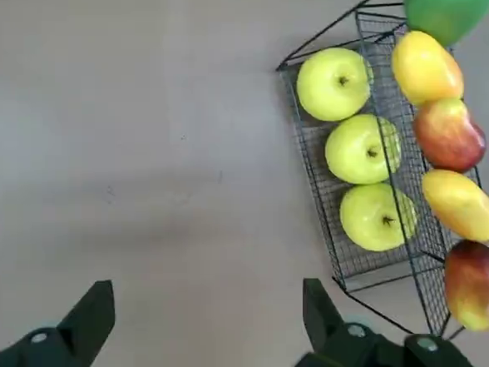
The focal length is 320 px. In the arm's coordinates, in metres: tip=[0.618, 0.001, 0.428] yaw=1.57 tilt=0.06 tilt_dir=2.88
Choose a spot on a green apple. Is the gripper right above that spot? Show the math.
Green apple: at (369, 212)
Going straight down, the gripper lands at: (221, 186)
Gap right in the image ≈ 0.226 m
Gap up in the image ≈ -0.031 m
Image right, in the arm's axes = (cos(yaw), sin(yaw)) = (cos(1.57), sin(1.57)) = (0.001, 1.000)
Image up, in the arm's axes = (-sin(yaw), cos(yaw)) = (-1.000, 0.001)
Move = gap right × image right + gap up × image up = 0.226 × (0.001, 1.000) + (-0.031) × (-1.000, 0.001) = (0.031, 0.226) m
Target = tip + move = (0.618, 0.001) + (0.031, 0.226) = (0.649, 0.227) m
Length of the move = √(0.031² + 0.226²) = 0.228 m
Lined up (within 0.02 m)? 0.228 ≥ 0.02, so no
